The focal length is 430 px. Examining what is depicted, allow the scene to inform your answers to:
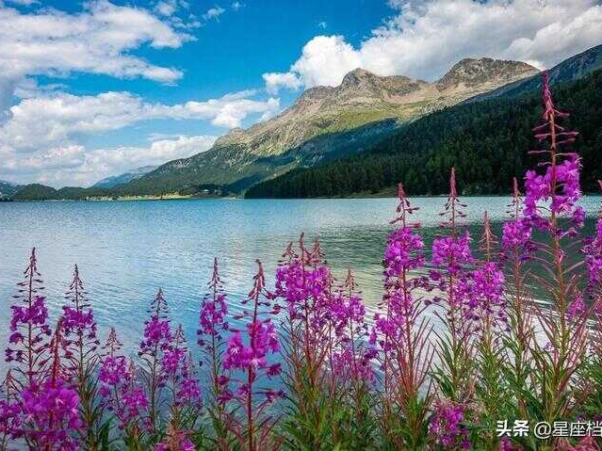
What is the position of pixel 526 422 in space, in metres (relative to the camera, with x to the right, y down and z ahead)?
(2.86, 2.50, 5.38)

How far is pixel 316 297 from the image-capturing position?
23.9ft

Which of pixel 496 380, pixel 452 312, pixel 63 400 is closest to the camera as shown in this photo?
pixel 63 400

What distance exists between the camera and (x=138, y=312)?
2835 cm

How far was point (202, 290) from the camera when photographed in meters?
33.9

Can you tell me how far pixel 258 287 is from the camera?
4575mm

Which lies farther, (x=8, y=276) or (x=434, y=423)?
(x=8, y=276)

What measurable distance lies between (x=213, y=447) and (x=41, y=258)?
5401cm

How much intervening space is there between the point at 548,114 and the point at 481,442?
4788mm

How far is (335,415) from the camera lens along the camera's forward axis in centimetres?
651

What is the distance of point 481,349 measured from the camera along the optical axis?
9.51m

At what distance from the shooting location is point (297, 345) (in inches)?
264

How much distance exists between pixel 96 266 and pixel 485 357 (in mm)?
45862

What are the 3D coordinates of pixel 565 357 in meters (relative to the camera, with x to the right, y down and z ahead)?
(3.15, 1.57, 5.04)

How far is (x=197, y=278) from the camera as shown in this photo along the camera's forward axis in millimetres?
39218

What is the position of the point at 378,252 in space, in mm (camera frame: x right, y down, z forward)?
(8576, 3053, 47483)

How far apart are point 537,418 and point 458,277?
2.73m

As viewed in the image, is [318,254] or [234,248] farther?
[234,248]

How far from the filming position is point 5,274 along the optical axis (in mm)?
43159

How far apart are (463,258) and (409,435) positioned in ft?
10.7

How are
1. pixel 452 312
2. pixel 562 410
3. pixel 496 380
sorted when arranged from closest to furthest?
pixel 562 410 → pixel 452 312 → pixel 496 380

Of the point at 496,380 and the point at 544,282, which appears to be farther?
the point at 496,380

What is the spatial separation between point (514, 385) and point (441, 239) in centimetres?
290
